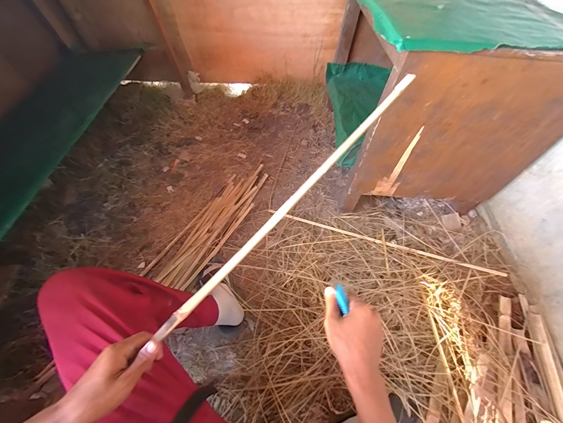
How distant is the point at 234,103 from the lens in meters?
1.476

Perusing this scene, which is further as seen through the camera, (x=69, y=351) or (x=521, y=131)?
(x=521, y=131)

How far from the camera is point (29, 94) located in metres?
0.950

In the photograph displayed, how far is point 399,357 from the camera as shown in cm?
62.8

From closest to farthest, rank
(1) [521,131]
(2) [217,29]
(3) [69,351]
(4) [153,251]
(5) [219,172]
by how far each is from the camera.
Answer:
(3) [69,351], (1) [521,131], (4) [153,251], (5) [219,172], (2) [217,29]

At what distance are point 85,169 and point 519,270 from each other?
1856mm

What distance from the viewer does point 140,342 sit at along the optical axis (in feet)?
1.167

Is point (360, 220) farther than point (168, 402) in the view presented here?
Yes

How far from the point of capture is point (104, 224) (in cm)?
103.7

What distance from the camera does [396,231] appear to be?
0.922m

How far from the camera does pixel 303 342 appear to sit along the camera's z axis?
0.699m

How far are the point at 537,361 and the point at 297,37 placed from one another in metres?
1.631

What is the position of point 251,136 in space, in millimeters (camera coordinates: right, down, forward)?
(-162, -401, 1288)

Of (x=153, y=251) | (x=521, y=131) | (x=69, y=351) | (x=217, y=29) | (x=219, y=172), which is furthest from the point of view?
(x=217, y=29)

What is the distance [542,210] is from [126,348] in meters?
1.089

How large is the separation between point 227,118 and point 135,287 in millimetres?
1107

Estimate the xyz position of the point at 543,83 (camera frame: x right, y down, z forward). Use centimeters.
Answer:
(59.0, -28.8, 54.3)

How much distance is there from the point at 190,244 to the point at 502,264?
1088 millimetres

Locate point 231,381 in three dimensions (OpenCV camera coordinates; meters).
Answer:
(-0.147, 0.494, 0.702)

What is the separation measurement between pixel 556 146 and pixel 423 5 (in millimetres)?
557

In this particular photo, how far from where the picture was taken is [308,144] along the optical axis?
1.217 m

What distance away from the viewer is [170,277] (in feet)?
2.846
